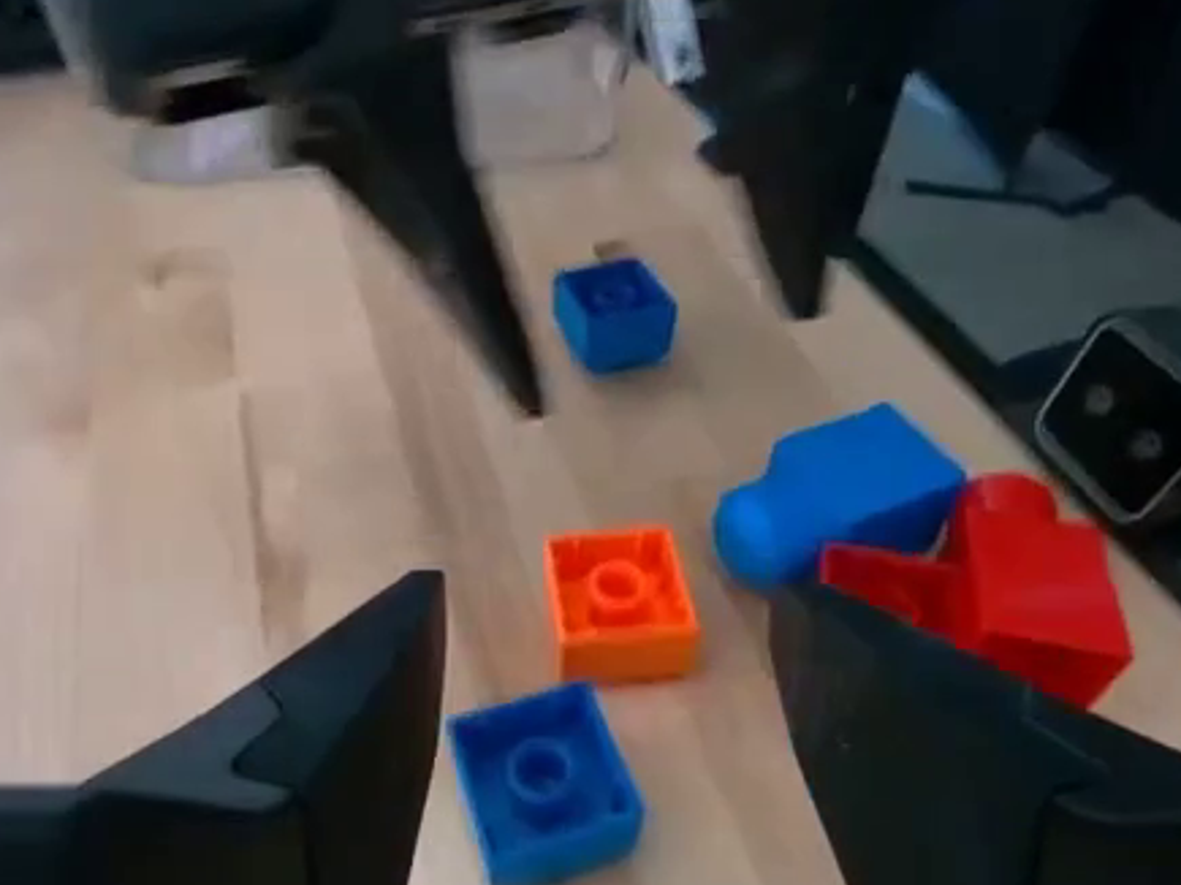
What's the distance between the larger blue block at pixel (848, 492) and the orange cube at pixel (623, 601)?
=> about 6.3 centimetres
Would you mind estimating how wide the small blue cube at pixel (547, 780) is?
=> about 3.3 centimetres
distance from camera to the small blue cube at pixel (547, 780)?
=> about 18.4 centimetres
